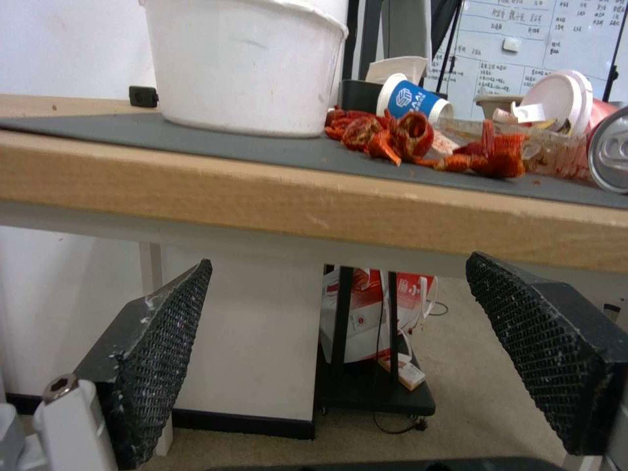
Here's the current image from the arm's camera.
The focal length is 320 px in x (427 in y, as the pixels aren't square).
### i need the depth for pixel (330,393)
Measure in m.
Roughly 1.069 m.

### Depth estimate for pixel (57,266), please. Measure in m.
Roughly 0.912 m.

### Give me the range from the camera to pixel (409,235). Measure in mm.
Roughly 121 mm.

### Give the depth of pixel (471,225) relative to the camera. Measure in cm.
Roughly 12.0 cm.

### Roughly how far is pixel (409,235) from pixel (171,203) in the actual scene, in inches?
Roughly 3.5 in.

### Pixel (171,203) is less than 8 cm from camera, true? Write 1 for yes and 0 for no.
0

